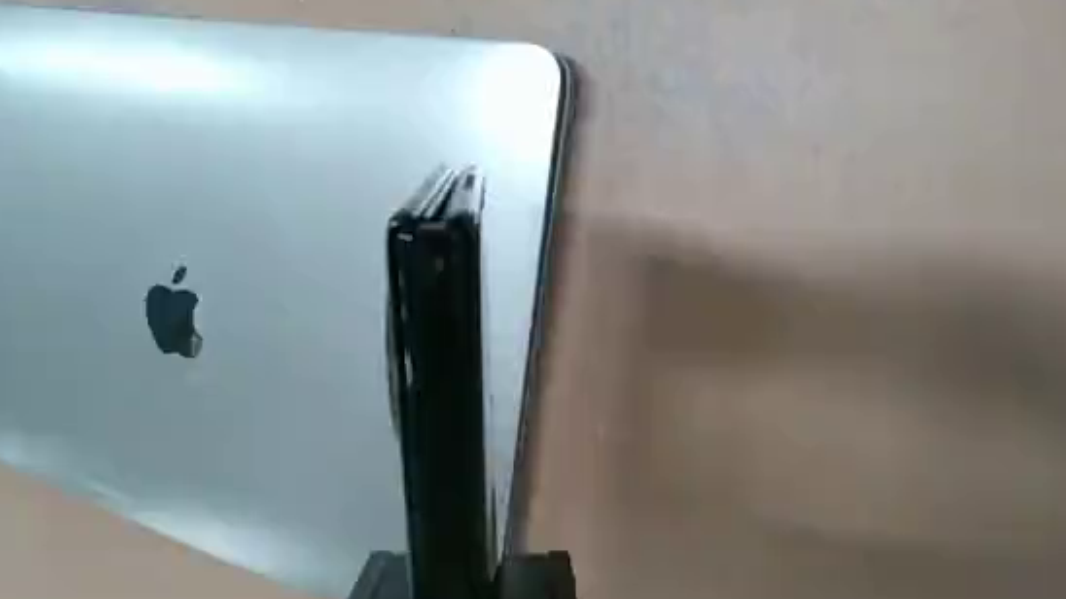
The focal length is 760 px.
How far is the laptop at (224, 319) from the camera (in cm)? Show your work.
Actual span ≈ 21.1 cm
Edge pixels: (207, 551), (247, 24)
Span in the image = √((247 - 207)² + (551 - 24)²) = 529 px
Depth = focal length × actual span / span in the image = 760 × 21.1 / 529 = 30.3 cm
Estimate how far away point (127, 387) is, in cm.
31.7
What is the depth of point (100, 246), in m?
0.305
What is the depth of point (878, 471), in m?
0.212
